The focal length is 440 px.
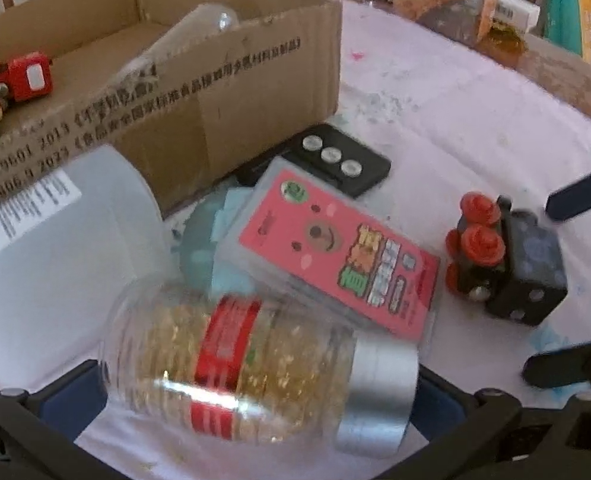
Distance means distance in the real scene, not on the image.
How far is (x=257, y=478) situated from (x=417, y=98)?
0.261 metres

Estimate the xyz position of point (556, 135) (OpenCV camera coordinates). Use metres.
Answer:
(0.195, -0.078, 0.281)

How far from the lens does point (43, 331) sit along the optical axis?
0.422 feet

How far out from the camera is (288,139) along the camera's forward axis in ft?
0.783

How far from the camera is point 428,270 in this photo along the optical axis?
0.178m

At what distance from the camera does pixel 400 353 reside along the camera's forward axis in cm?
11.8

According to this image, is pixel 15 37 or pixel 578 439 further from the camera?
pixel 15 37

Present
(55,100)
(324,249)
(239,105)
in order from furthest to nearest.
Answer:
(55,100), (239,105), (324,249)

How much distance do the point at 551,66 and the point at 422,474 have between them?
45.4cm

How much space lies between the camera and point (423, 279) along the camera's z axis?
0.175 meters

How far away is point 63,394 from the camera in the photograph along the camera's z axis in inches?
3.81

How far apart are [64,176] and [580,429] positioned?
0.164 m

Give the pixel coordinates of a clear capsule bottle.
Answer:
[253, 372]

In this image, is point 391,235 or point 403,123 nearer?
point 391,235

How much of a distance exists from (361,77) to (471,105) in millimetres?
84

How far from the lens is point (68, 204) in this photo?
4.91 inches

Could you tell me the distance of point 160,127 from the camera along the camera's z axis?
0.567 ft

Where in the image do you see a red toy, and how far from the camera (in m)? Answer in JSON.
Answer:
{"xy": [24, 78], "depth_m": 0.251}

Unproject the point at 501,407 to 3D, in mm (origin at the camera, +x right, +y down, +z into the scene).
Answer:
(46, 36, 85)
